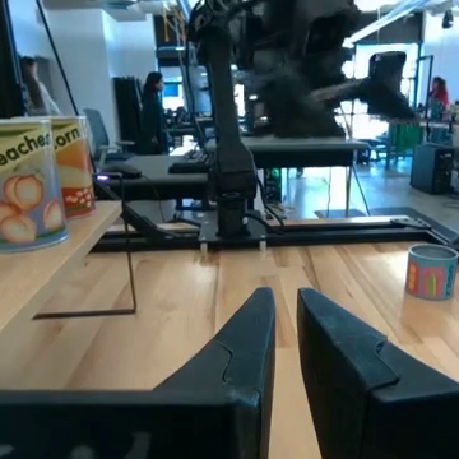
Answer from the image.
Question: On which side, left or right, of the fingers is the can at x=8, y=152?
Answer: Left

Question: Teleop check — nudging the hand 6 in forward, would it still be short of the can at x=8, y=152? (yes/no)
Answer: Yes

